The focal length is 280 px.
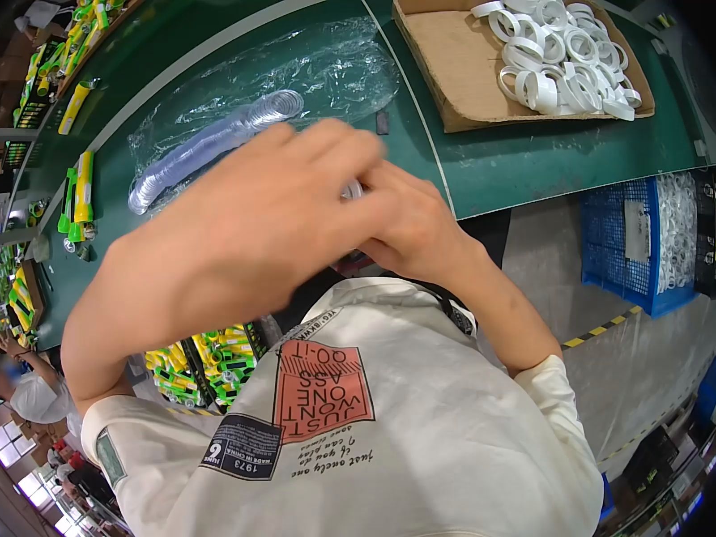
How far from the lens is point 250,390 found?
24.8cm

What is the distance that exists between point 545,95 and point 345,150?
0.285 metres

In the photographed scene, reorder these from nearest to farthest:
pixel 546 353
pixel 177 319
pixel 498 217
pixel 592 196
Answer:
pixel 177 319 < pixel 546 353 < pixel 498 217 < pixel 592 196

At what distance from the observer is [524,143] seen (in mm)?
298

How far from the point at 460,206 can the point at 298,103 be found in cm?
25.5

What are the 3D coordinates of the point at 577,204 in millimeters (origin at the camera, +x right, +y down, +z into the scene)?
(993, -293, 927)

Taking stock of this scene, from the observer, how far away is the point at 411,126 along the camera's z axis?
0.316 meters

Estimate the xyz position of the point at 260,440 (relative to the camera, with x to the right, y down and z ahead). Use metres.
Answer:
(-0.087, 0.159, 0.207)

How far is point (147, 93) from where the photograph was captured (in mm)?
326

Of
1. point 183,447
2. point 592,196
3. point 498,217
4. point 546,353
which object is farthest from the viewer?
point 592,196

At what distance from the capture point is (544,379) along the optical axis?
251mm

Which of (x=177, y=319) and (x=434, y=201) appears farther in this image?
(x=434, y=201)

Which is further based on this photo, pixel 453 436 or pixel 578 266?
pixel 578 266

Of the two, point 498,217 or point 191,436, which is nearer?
point 191,436

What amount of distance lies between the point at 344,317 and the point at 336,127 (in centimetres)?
29.5

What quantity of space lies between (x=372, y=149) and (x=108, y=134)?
620mm

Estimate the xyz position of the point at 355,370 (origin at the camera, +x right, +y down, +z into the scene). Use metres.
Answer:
(-0.002, 0.118, 0.304)

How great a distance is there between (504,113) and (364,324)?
1.156ft

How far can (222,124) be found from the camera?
298 millimetres

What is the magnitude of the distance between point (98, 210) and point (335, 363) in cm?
61.1

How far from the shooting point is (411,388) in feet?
0.807

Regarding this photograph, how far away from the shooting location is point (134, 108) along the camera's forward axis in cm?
33.3

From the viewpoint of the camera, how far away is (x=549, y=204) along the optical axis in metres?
0.977
